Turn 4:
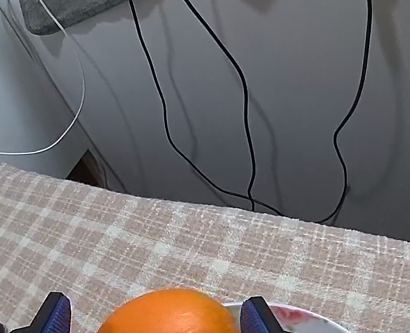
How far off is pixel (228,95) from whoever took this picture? Approximately 401mm
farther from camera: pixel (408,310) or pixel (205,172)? Pixel (205,172)
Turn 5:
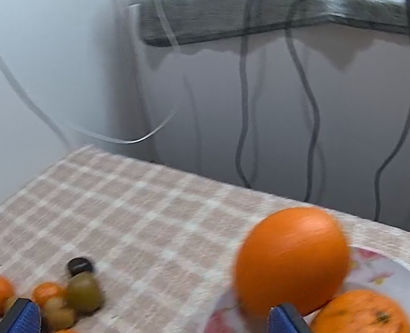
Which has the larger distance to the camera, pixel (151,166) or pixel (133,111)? Pixel (133,111)
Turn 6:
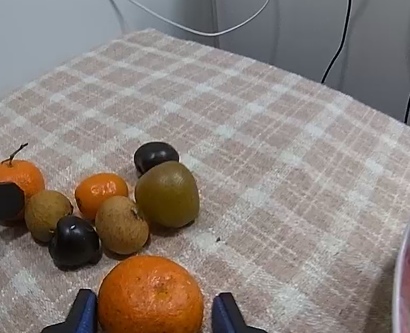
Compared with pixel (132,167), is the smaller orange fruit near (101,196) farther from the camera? No
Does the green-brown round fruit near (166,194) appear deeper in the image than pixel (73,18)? No
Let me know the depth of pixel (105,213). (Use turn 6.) Approximately 146mm
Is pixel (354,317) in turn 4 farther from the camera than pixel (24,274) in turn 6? Yes
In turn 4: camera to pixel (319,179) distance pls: Approximately 441mm
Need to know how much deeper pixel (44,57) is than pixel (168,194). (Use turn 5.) Approximately 62mm
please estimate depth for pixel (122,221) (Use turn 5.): Approximately 329mm
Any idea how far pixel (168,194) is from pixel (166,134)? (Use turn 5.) Approximately 294mm
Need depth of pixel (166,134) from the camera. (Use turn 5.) Approximately 634mm
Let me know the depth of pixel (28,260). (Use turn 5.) Approximately 291mm
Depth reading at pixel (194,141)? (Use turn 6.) Approximately 215mm
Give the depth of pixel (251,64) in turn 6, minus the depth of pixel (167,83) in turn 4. -120mm
